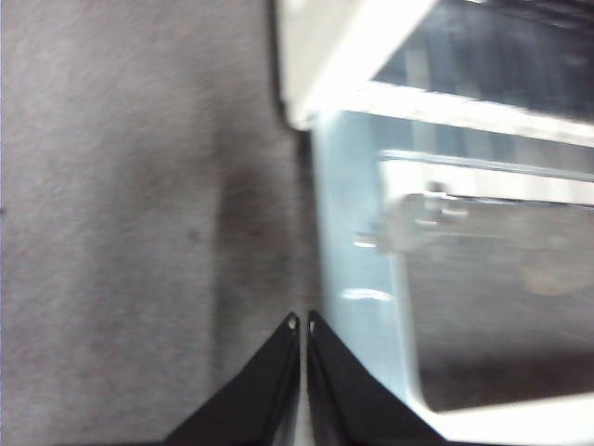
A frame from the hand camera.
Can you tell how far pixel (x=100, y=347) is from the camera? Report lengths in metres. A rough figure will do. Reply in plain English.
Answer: From the lens, pixel (x=100, y=347) is about 0.16 m away.
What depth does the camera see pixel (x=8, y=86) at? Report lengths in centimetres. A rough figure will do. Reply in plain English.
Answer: Pixel (x=8, y=86) sits 18 cm from the camera.
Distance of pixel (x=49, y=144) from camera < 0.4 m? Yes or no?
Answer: Yes.
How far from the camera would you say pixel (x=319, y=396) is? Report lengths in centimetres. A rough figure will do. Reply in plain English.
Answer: From the viewpoint of this photo, pixel (x=319, y=396) is 9 cm away.
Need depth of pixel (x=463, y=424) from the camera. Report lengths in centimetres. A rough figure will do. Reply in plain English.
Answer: In camera coordinates, pixel (x=463, y=424) has a depth of 18 cm.
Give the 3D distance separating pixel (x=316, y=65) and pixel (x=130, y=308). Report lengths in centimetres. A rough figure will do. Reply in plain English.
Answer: Pixel (x=130, y=308) lies at a distance from pixel (x=316, y=65) of about 12 cm.
